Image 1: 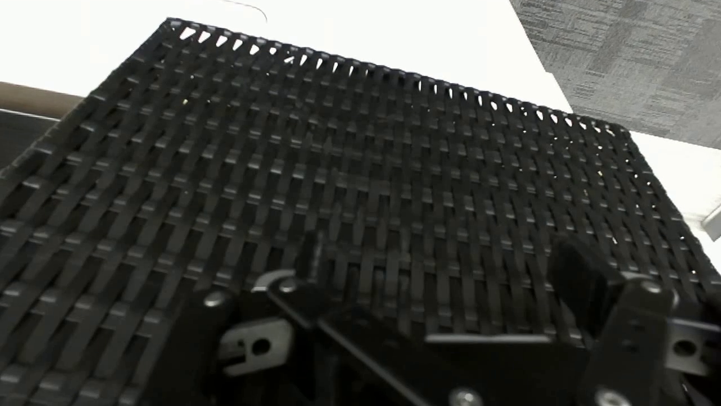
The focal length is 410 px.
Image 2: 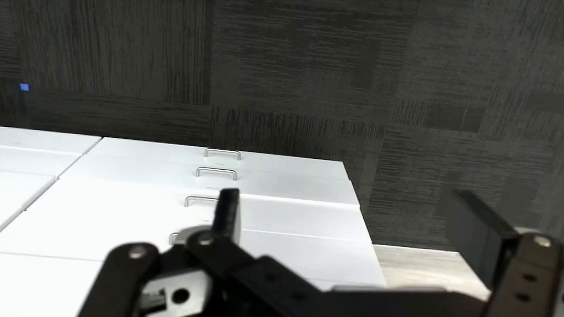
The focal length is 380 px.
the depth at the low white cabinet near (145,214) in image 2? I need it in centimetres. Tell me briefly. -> It's 87.1 centimetres away.
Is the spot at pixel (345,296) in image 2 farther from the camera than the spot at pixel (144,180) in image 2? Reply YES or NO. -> NO.
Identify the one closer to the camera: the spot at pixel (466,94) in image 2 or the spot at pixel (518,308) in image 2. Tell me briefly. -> The spot at pixel (518,308) in image 2 is closer to the camera.
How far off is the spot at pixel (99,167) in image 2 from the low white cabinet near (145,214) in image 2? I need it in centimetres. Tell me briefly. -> Best guess: 27.4 centimetres.
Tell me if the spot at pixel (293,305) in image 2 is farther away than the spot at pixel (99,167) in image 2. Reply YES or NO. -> NO.
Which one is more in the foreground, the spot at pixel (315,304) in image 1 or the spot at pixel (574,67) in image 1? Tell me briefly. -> Looks like the spot at pixel (315,304) in image 1.
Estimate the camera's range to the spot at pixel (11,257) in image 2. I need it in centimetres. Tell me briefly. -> 69.3 centimetres, roughly.
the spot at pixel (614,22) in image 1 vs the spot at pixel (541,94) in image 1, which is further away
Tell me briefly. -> Farther: the spot at pixel (614,22) in image 1
